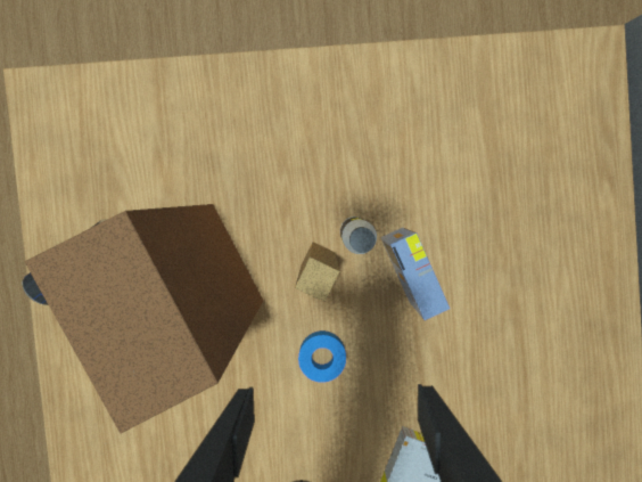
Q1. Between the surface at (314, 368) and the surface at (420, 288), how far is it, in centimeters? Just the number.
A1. 19.8

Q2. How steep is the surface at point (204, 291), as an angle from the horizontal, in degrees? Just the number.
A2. 90

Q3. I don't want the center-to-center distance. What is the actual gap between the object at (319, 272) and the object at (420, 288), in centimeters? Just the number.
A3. 7.0

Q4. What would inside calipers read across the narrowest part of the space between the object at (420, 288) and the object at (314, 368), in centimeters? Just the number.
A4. 11.5

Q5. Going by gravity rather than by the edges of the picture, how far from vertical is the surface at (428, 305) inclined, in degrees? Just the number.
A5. 90

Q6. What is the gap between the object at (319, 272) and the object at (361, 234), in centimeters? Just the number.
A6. 2.0

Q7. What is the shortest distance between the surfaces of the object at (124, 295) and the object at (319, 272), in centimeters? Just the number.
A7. 7.3

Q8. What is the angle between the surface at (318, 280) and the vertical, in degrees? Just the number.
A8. 90

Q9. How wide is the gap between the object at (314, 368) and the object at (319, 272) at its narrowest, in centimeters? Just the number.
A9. 8.2

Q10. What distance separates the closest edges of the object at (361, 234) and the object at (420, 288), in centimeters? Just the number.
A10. 1.8

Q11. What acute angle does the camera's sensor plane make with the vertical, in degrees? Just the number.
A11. 83

